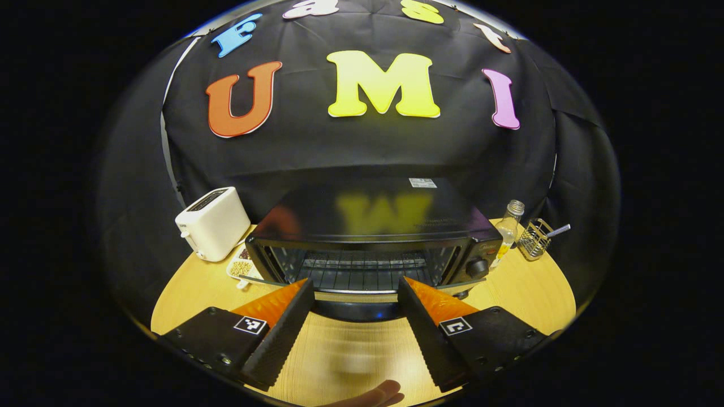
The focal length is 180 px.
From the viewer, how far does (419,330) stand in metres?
0.080

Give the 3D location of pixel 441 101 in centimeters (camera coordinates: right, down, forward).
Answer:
(24.3, -35.6, 41.0)

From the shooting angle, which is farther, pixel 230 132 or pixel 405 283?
pixel 230 132

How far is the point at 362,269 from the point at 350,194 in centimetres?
15.4

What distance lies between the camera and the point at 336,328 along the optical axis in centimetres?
23.4

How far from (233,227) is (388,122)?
21.87 inches

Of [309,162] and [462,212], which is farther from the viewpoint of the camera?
[309,162]

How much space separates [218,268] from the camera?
33.5cm

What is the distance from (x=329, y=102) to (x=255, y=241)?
0.454 meters

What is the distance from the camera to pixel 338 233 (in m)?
0.190

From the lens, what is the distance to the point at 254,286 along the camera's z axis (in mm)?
308

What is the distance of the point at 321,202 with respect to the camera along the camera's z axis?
264 millimetres

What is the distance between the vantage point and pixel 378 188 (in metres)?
0.306

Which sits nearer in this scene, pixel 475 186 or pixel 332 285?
pixel 332 285

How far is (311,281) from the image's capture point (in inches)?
5.56

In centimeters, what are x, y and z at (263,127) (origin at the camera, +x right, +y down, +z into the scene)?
(-29.2, -27.6, 44.5)

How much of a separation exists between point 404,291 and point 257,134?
58.4 cm

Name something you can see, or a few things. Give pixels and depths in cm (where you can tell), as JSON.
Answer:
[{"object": "black electric oven", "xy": [373, 220], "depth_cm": 21.1}, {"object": "wire holder", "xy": [535, 237]}, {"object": "white toaster", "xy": [212, 224], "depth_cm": 34.0}, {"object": "wire rack", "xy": [362, 265]}, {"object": "wooden table", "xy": [531, 294]}, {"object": "glass bottle", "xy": [508, 224]}]
